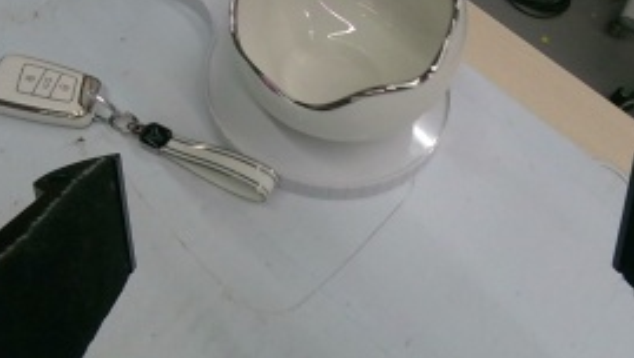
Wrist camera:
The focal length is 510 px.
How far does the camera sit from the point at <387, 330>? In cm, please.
Close to 28.3 centimeters.
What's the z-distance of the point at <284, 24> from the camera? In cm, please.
The point at <284, 24> sits about 32.4 centimeters away.
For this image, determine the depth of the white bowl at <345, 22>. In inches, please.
Estimated at 13.1 inches.
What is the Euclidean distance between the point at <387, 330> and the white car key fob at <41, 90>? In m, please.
About 0.248 meters.
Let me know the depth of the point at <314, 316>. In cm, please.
28.1 centimeters.
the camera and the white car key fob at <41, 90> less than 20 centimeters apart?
nope
